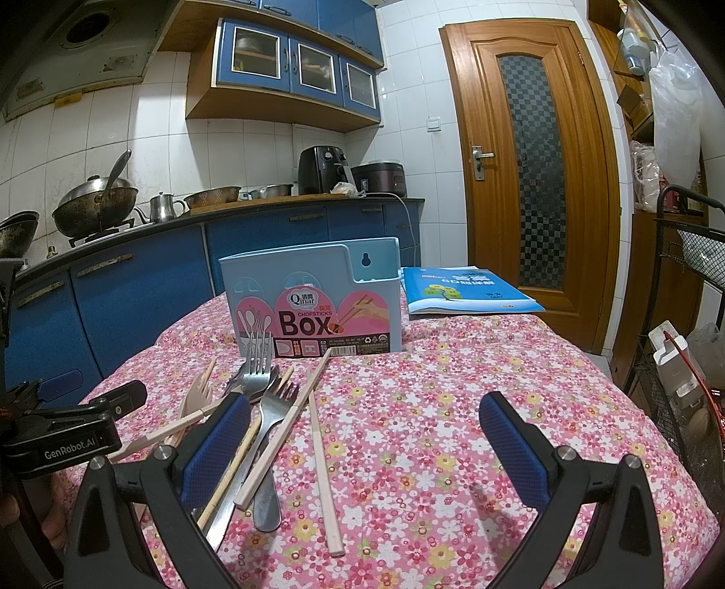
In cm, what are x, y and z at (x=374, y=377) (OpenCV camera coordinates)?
(0.9, 5.3, 23.4)

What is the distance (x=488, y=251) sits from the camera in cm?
127.2

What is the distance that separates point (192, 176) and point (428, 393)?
1258mm

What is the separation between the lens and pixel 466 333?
31.7cm

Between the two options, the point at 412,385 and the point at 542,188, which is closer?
the point at 412,385

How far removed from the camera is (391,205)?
126.8 centimetres

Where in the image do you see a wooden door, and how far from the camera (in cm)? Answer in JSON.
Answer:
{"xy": [530, 172], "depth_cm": 103.5}

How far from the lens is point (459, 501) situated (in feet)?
0.372

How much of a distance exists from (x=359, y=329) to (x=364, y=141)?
5.597ft

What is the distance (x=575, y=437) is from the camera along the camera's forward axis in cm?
13.1

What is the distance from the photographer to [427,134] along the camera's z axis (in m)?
1.315

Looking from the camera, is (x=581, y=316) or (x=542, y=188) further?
(x=581, y=316)

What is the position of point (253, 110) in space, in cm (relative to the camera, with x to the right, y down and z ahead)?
(-51.3, -95.3, 95.9)

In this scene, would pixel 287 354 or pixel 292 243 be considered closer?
pixel 287 354

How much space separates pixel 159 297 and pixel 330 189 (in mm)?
897

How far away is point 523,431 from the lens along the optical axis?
0.243 ft

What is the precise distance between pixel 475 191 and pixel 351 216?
0.645m

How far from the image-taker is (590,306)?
1.076 meters
